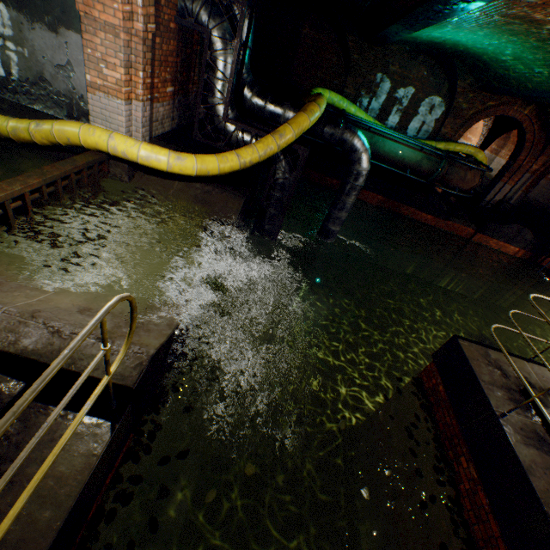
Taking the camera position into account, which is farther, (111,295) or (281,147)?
(281,147)

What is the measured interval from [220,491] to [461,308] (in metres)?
15.4

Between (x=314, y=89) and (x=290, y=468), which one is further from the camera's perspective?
(x=314, y=89)

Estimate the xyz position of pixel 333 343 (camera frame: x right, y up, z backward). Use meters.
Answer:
(2.42, -2.85, -11.48)

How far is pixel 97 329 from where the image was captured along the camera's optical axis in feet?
9.27

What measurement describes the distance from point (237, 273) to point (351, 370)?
5934mm

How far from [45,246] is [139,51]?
3.55 m

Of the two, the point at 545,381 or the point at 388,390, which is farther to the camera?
the point at 388,390

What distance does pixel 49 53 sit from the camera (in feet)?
16.8

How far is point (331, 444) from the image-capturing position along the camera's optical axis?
7.51 m

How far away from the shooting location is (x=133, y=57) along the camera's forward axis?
15.3ft

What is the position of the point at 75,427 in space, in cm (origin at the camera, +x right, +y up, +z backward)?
(-137, -105, -189)

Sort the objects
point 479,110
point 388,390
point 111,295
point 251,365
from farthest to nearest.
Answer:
point 479,110 > point 388,390 > point 251,365 > point 111,295

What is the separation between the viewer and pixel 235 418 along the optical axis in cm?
767

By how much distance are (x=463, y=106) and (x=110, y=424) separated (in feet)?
54.2

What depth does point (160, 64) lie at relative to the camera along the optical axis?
5.42 m

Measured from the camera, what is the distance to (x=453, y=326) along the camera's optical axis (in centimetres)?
1474

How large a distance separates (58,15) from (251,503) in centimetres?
1045

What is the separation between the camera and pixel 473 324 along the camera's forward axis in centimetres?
1534

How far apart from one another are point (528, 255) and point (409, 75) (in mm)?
10958

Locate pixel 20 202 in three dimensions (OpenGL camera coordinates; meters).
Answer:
(-3.54, 1.01, -3.82)

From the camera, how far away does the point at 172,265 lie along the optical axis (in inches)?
189

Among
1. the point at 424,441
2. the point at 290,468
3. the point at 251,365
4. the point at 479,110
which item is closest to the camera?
the point at 424,441
